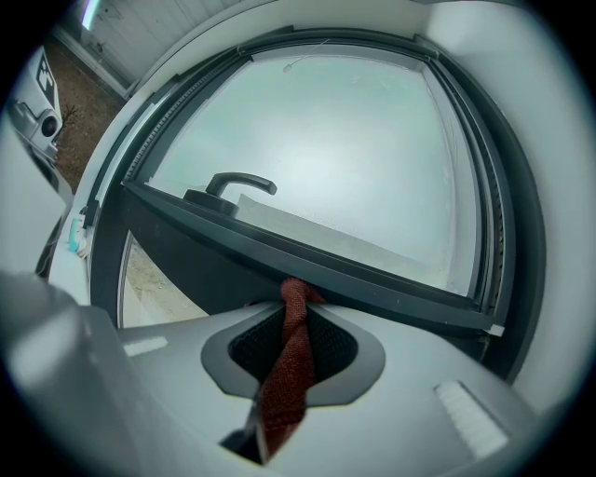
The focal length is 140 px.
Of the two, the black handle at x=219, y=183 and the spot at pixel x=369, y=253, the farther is the black handle at x=219, y=183.
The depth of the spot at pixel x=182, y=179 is 278 millimeters.
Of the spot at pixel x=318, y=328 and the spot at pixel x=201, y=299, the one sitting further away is the spot at pixel x=201, y=299.
